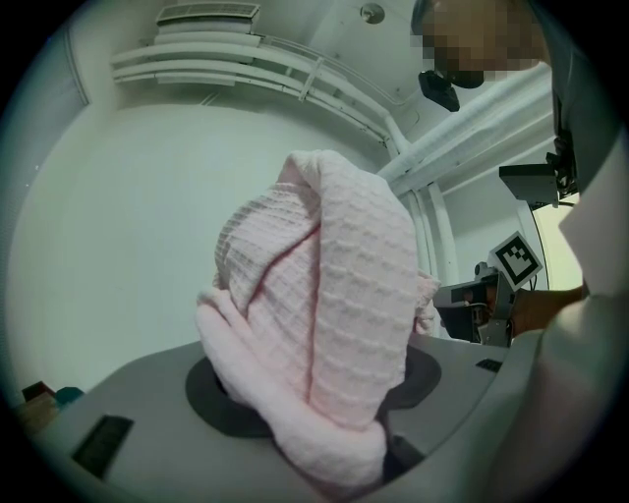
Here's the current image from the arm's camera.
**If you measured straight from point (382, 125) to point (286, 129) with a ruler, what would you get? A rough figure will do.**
around 1009 mm

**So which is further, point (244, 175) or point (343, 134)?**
point (343, 134)

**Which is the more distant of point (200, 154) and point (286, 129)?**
point (286, 129)

